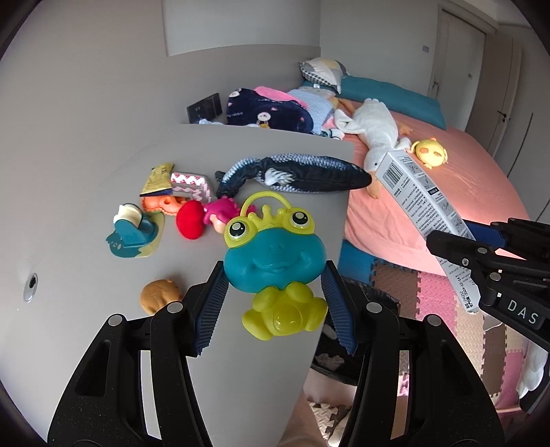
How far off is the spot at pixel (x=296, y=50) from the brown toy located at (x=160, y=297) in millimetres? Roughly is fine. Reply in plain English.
The real-world distance between the brown toy located at (x=160, y=297) and the spot at pixel (x=296, y=50) is approximately 1812 millimeters.
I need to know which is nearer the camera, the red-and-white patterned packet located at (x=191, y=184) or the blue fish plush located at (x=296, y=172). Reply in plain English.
Between the red-and-white patterned packet located at (x=191, y=184) and the blue fish plush located at (x=296, y=172), the one more in the foreground is the blue fish plush.
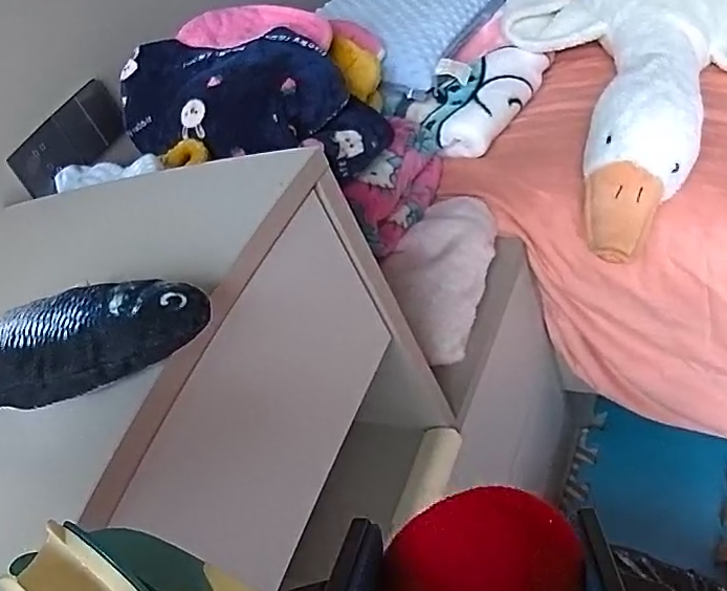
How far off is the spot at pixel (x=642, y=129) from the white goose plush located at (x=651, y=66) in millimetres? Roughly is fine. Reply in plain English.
The real-world distance between the white goose plush located at (x=651, y=66) and the spot at pixel (x=642, y=129) is approximately 126 millimeters.
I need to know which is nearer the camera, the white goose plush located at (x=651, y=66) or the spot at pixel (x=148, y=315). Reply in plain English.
Between the white goose plush located at (x=651, y=66) and the spot at pixel (x=148, y=315), the one more in the foreground is the spot at pixel (x=148, y=315).
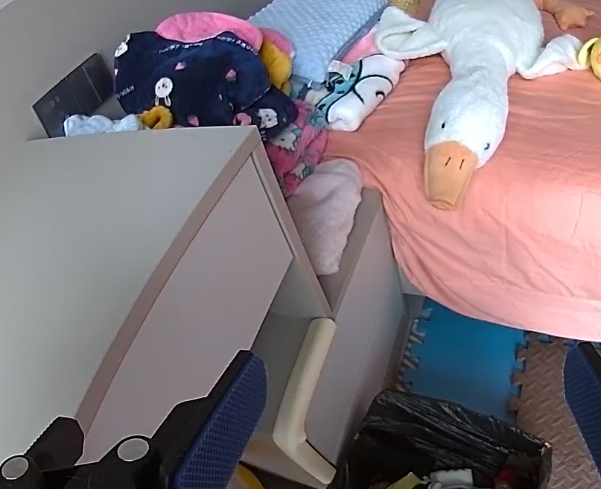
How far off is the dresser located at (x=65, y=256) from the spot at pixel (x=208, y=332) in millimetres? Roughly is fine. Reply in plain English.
The real-world distance between the spot at pixel (x=208, y=332) and the dresser located at (x=65, y=256) is approximately 156 millimeters.
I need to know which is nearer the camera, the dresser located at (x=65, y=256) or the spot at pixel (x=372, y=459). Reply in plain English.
Between the dresser located at (x=65, y=256) and the spot at pixel (x=372, y=459), the one more in the foreground is the dresser located at (x=65, y=256).
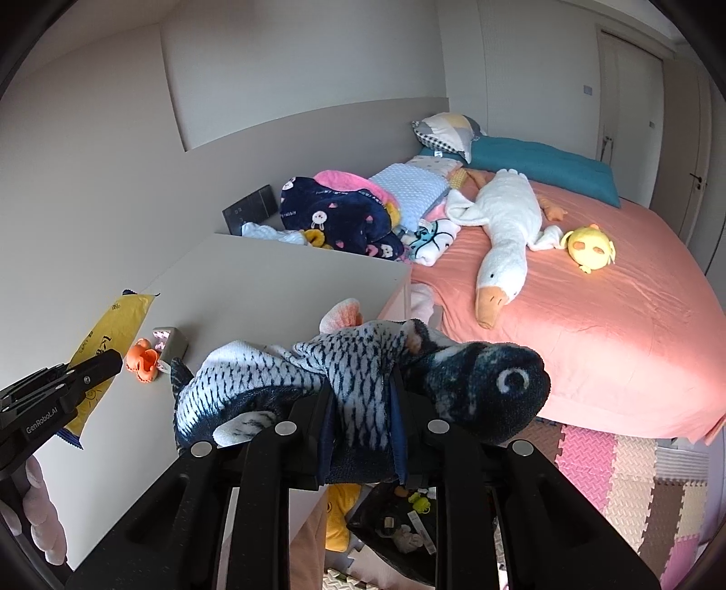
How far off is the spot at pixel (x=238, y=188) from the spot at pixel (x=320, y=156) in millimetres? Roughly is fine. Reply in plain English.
The real-world distance between the spot at pixel (x=320, y=156) and the spot at pixel (x=238, y=188) is approximately 361 millimeters.
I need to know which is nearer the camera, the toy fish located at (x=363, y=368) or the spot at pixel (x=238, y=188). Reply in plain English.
Between the toy fish located at (x=363, y=368) and the spot at pixel (x=238, y=188), the one more in the foreground is the toy fish located at (x=363, y=368).
